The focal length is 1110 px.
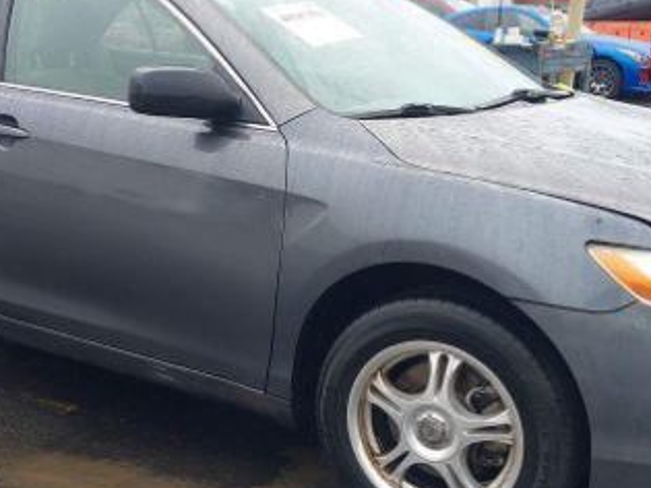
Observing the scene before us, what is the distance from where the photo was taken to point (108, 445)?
3706 mm

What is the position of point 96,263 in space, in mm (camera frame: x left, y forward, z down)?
(731, 3526, 63)

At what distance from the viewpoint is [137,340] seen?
3.49 m

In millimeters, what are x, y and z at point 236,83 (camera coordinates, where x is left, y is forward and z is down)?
(264, 3307, -473)

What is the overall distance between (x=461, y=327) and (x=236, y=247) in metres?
0.73

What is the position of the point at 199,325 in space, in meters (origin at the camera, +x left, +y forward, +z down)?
(0.38, 3.34, 0.25)

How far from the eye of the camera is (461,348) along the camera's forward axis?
2913 millimetres

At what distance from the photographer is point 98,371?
4408 millimetres

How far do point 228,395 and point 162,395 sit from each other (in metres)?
0.87

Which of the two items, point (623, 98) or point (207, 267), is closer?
point (207, 267)

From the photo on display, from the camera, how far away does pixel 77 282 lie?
359 centimetres

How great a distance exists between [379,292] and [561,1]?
3676 centimetres

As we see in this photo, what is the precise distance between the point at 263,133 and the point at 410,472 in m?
1.06

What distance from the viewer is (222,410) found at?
404 cm

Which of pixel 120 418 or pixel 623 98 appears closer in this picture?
pixel 120 418

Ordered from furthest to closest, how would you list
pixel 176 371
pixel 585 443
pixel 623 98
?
pixel 623 98, pixel 176 371, pixel 585 443

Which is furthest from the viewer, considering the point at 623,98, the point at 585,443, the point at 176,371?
the point at 623,98

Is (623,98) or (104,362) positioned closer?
(104,362)

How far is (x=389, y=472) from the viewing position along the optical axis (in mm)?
3146

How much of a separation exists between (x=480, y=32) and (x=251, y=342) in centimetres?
1327

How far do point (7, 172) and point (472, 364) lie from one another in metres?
1.74

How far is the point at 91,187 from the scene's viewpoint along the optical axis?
3501 millimetres

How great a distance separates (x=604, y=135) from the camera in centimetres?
341
